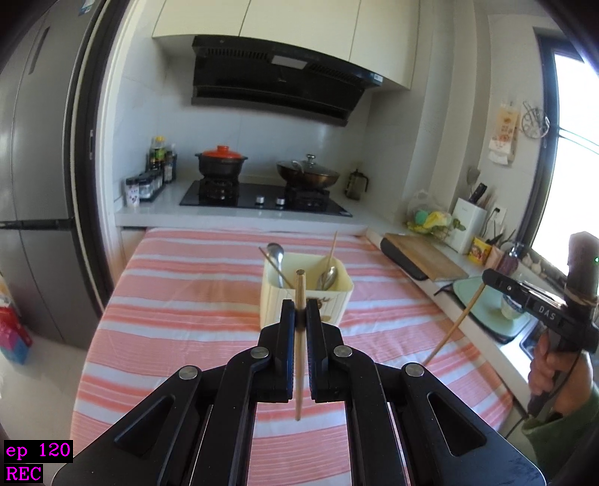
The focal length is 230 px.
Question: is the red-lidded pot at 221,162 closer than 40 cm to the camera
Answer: no

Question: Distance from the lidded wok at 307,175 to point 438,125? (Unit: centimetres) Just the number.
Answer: 75.7

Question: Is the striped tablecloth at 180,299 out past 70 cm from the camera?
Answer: no

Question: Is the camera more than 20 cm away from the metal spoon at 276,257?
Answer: yes

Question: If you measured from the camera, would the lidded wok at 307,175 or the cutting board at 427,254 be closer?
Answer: cutting board

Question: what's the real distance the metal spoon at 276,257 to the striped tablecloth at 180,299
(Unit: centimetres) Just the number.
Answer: 23.4

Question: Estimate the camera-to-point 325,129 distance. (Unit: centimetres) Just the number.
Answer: 127.3

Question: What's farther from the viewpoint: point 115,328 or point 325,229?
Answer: point 325,229

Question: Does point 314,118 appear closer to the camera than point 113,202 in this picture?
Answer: no

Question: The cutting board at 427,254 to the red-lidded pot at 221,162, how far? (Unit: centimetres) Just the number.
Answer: 89.9

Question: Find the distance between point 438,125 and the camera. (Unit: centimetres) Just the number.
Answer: 91.2

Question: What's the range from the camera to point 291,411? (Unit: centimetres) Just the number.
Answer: 29.0

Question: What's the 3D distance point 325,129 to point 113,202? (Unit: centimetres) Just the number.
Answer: 119.0

